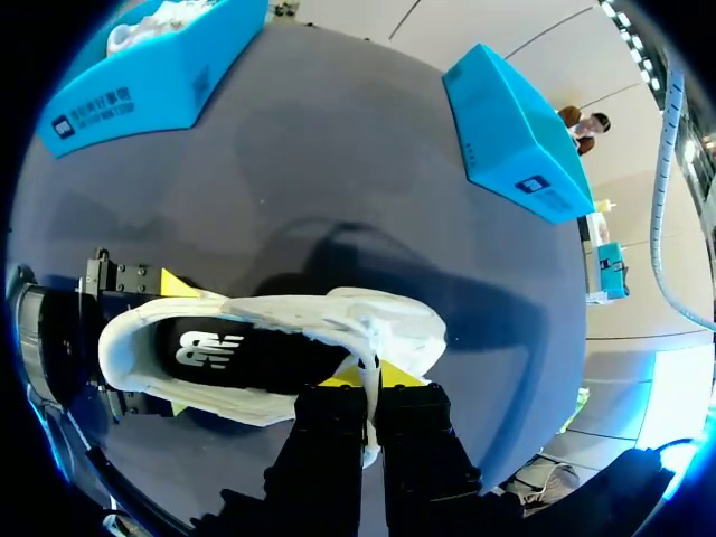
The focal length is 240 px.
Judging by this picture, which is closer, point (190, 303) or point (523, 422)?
point (190, 303)

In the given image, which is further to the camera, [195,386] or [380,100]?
[380,100]

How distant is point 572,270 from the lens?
0.524 metres

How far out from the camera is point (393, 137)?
0.959 ft

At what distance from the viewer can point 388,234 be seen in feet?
0.883

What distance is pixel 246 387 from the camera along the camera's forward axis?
156 mm

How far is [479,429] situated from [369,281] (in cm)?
31.0

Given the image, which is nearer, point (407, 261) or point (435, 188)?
point (407, 261)

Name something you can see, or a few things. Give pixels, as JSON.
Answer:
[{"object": "tongue", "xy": [368, 349]}]

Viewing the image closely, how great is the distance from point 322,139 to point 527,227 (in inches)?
16.64

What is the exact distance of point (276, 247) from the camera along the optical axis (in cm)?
21.6

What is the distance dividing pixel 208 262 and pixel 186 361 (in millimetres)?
96

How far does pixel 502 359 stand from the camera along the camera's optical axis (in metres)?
0.335

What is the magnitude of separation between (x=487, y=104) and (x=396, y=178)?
223mm

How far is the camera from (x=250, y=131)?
210mm

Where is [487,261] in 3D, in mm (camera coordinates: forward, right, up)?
(338, 176, 22)

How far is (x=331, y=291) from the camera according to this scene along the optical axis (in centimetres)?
23.0

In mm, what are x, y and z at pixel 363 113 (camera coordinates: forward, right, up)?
(277, -16, 228)
